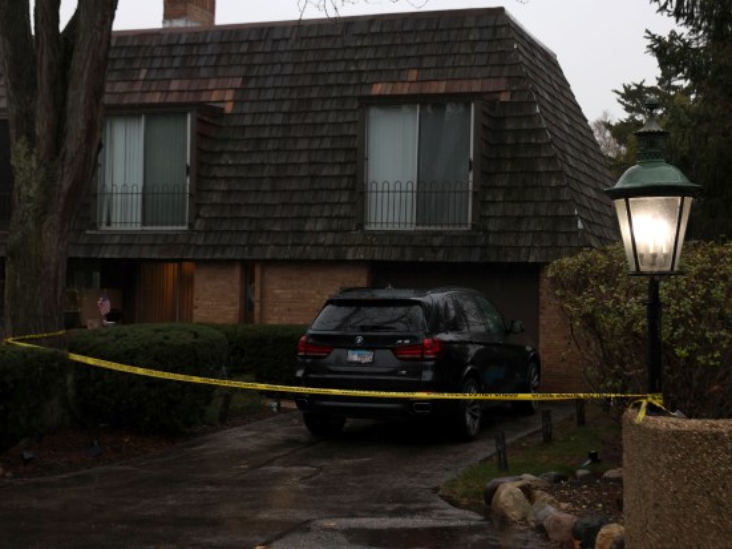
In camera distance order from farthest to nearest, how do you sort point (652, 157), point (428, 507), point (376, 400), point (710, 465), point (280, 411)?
point (280, 411) > point (376, 400) > point (428, 507) > point (652, 157) > point (710, 465)

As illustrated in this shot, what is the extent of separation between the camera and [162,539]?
799 centimetres

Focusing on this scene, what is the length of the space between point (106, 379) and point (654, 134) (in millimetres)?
6860

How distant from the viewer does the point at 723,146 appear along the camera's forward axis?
17800mm

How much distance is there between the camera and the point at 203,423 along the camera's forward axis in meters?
13.5

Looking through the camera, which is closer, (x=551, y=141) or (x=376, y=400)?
(x=376, y=400)

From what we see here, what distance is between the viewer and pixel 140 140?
796 inches

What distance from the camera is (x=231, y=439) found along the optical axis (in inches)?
507

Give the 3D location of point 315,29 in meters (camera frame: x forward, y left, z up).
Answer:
(20.70, 0.99, 4.78)

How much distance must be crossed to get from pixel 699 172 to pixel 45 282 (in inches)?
462

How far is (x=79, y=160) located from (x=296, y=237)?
7.04 m

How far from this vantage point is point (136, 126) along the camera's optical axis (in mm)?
20268

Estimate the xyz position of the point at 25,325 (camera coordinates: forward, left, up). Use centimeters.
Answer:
(1200, 386, -57)

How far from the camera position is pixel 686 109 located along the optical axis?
20191 mm

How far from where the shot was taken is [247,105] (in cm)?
2029

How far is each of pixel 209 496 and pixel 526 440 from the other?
4349mm

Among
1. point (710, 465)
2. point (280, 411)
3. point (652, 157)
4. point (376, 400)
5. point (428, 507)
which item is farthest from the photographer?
point (280, 411)

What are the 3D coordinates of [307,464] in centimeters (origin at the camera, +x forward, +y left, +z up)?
(1120, 62, -201)

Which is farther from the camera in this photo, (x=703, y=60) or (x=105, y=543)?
(x=703, y=60)

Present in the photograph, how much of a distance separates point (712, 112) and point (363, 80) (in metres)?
6.26

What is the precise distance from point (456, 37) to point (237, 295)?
6194mm

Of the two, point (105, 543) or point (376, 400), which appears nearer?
point (105, 543)

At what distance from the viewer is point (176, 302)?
70.2 feet
